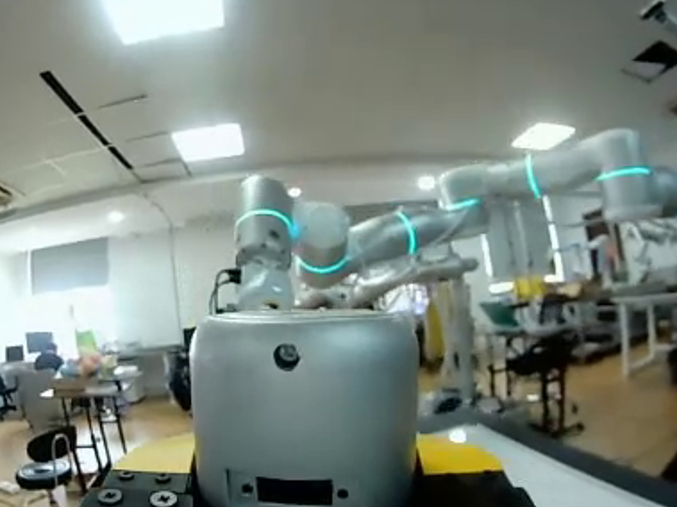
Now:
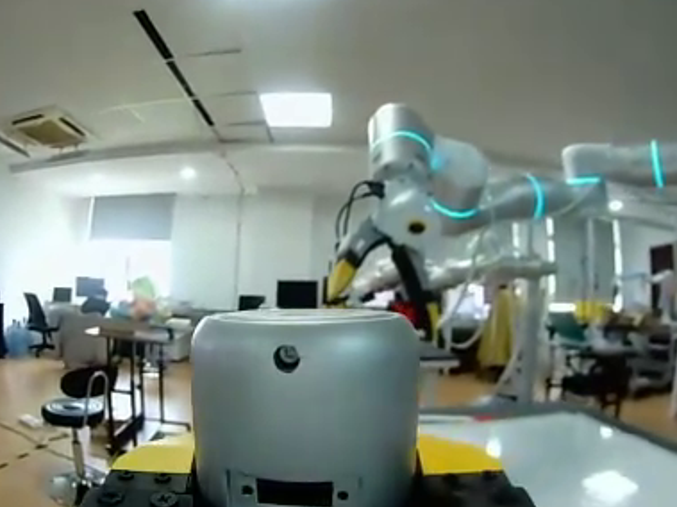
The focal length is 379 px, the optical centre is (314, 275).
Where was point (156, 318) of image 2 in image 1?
[103, 372]
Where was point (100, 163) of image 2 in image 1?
[31, 218]
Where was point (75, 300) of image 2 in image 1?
[28, 357]
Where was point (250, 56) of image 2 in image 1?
[156, 99]
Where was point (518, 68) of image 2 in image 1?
[420, 72]
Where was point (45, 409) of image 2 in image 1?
[18, 475]
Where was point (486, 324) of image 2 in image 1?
[426, 318]
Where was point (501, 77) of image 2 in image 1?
[403, 83]
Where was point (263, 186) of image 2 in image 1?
[189, 218]
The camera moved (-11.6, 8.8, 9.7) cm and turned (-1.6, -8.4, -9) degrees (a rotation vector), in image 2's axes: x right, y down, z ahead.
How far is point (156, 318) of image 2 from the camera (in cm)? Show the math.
In image 1: (103, 372)
Lens distortion: too large to triangulate
Estimated depth: about 205.3 cm
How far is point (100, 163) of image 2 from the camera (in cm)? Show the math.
In image 1: (31, 218)
Lens distortion: too large to triangulate
Estimated depth: about 393.7 cm
